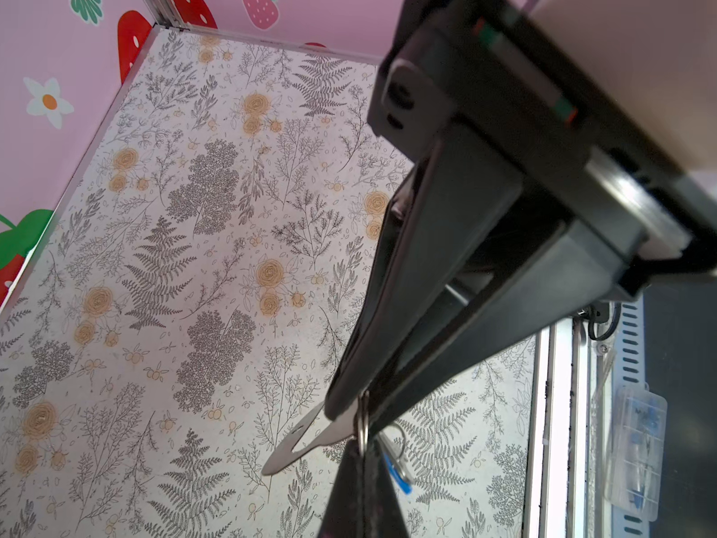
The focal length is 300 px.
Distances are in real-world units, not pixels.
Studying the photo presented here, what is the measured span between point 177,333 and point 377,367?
1.344ft

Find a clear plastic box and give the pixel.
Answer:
[636,447]

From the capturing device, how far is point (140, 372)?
1.287 ft

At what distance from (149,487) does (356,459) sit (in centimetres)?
41.4

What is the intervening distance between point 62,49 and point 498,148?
2.238 feet

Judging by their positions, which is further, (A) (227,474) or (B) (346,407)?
(A) (227,474)

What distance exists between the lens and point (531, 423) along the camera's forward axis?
35.9 cm

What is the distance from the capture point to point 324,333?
0.399 meters

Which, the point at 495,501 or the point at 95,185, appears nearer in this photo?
the point at 495,501

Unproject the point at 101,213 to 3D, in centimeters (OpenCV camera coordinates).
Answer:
(-38.7, -7.8, 46.6)

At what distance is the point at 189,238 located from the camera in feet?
1.467

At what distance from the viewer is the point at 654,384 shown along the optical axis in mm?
361

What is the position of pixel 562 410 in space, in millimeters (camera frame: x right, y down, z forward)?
(253, 164, 360)

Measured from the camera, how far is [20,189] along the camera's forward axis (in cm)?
44.8

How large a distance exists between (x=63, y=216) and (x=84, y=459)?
32.8 centimetres

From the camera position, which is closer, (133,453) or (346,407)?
(346,407)

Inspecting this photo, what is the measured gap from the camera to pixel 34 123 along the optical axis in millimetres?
453

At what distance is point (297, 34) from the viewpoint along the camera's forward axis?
1.943 ft
